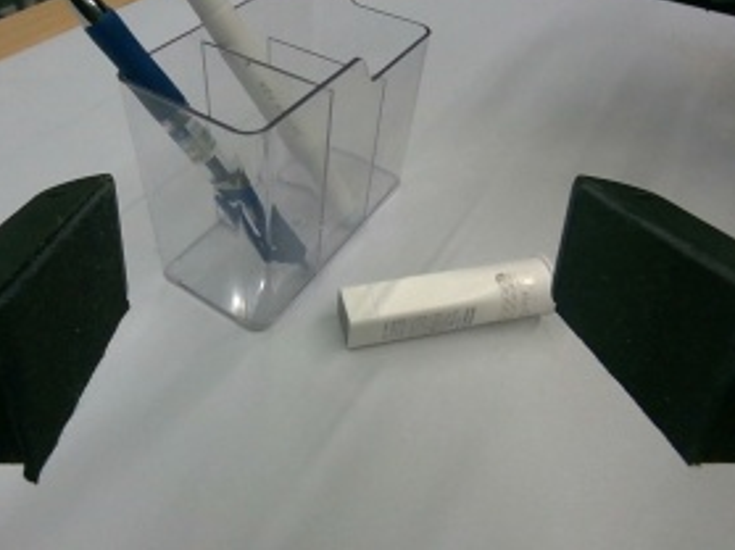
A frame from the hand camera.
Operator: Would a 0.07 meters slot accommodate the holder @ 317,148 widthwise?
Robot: No
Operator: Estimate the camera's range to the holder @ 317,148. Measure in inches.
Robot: Depth: 8.1 inches.
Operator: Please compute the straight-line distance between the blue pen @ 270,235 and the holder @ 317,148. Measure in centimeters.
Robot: I get 3.6 centimeters.
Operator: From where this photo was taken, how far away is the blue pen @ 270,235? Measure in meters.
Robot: 0.209 meters or so.
